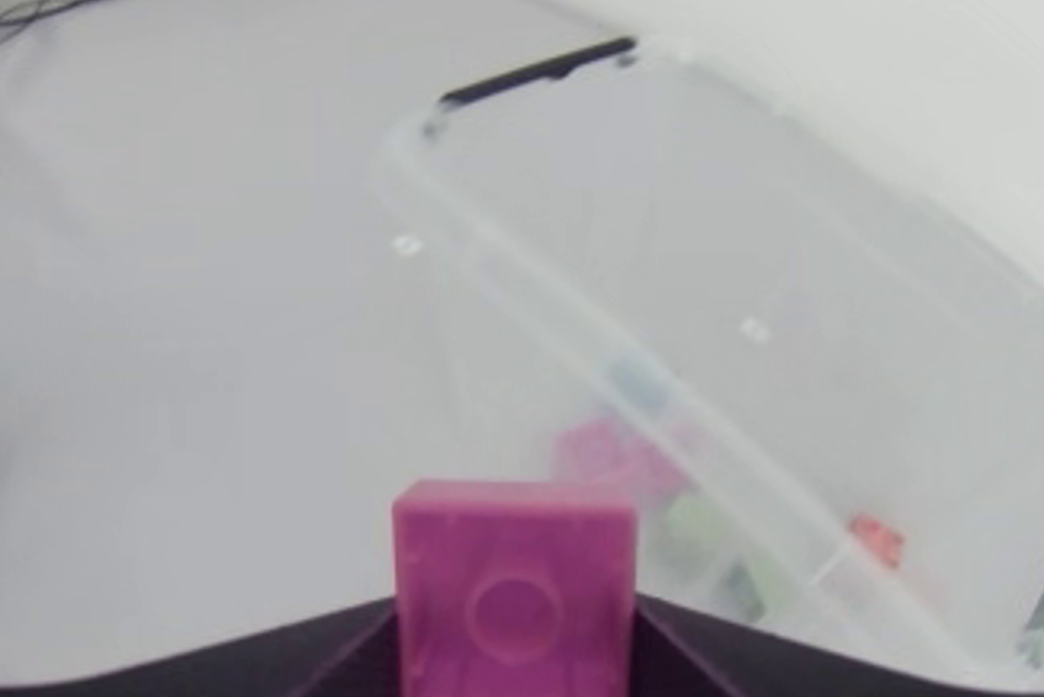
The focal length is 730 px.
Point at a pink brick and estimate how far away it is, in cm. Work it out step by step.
Location: (512, 550)
Edge pixels: (399, 603), (634, 603)
Apparent size = 634 - 399 = 235 px
True size ≈ 3.1 cm
Distance from the camera = focal length * true size / apparent size = 730 * 3.1 / 235 = 9.6 cm
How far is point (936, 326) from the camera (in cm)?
29.3
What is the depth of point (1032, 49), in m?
0.413
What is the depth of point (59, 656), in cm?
29.8
